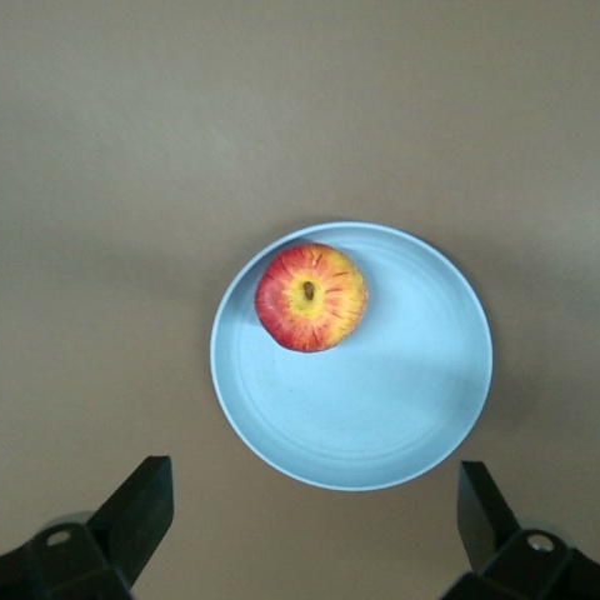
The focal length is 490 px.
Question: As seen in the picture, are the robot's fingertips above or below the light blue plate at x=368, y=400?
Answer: Below.

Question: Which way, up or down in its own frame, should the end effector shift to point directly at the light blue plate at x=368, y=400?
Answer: Down.

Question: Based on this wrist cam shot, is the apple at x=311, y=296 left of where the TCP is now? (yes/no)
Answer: Yes.

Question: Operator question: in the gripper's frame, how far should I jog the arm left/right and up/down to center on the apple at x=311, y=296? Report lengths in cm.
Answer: Left 1.2 centimeters / up 5.5 centimeters.

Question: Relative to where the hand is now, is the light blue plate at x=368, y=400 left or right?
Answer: Right.

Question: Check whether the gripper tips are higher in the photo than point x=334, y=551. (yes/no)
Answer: Yes.

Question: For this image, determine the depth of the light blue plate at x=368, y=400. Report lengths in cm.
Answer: Around 37.1 centimeters.

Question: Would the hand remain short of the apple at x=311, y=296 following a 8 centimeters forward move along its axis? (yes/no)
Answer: Yes.

